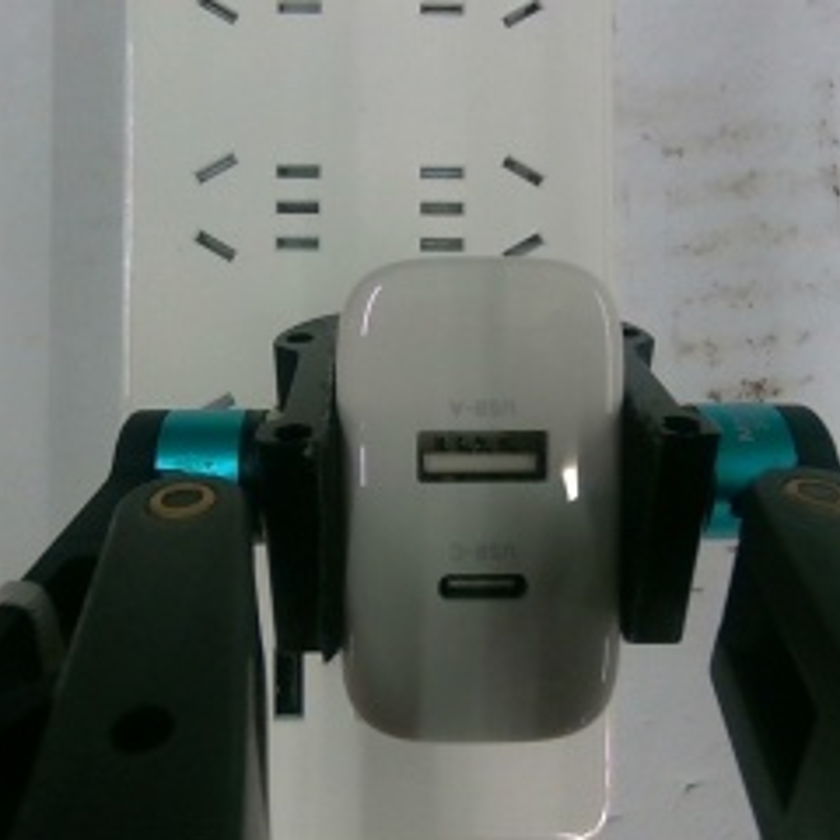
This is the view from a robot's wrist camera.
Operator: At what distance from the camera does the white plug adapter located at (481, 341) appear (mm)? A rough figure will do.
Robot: 92
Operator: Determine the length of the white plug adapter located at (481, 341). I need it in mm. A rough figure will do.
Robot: 60
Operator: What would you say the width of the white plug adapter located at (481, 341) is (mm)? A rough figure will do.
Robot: 33
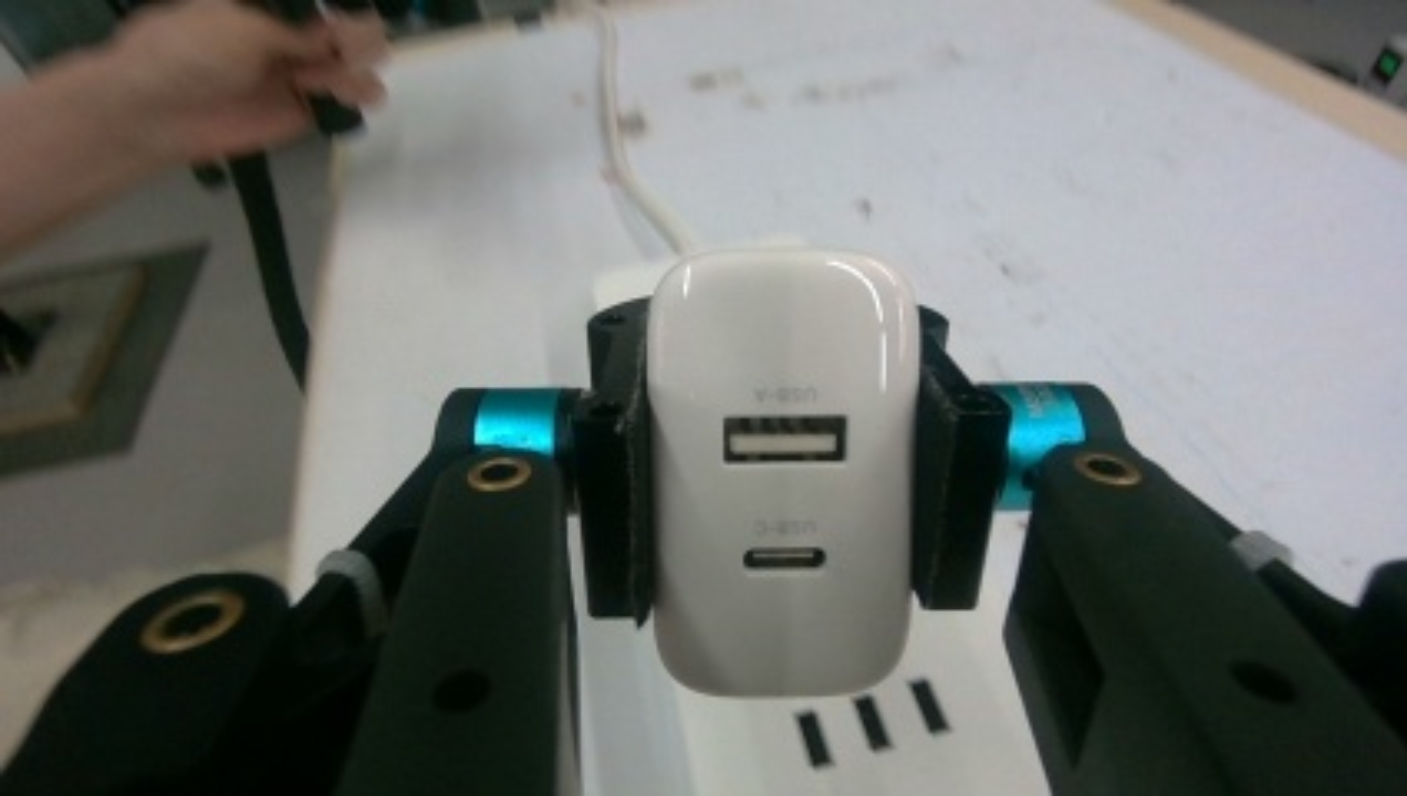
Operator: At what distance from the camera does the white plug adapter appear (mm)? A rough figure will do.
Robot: 93
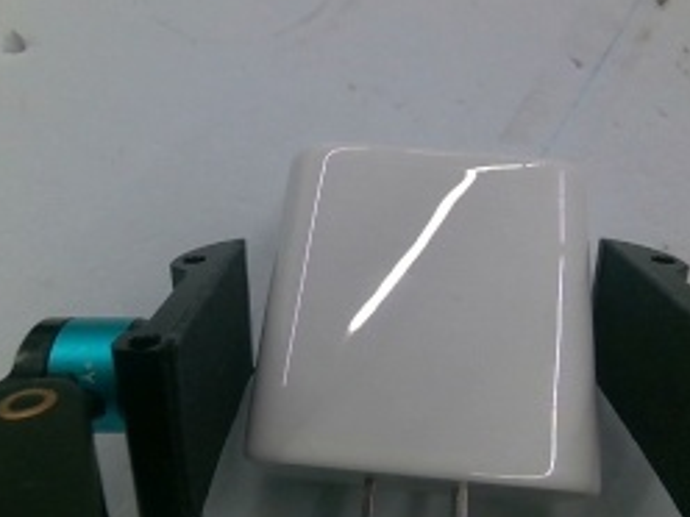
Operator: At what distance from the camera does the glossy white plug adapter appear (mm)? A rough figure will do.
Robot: 74
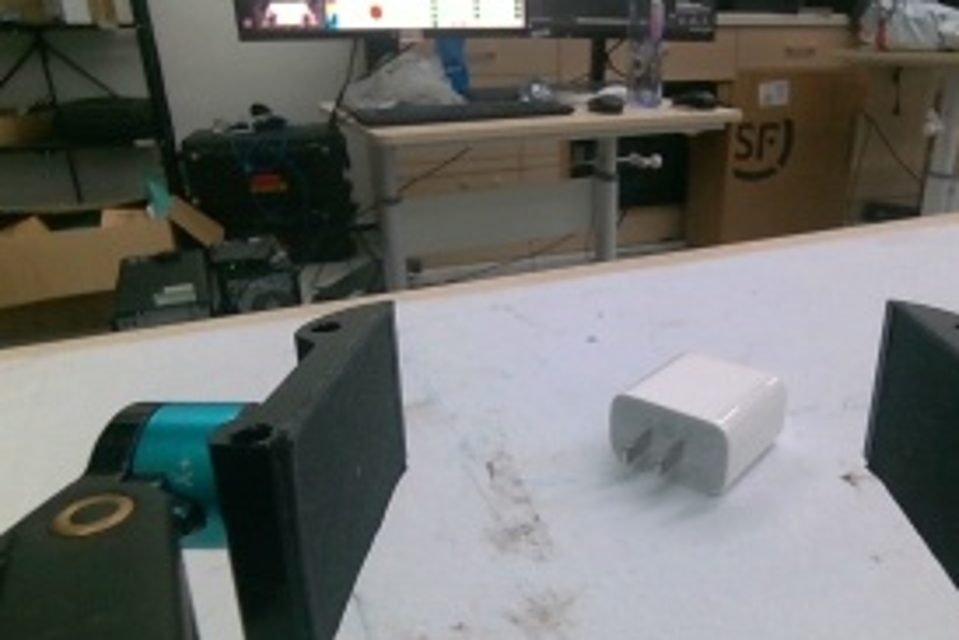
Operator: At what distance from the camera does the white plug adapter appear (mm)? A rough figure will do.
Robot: 256
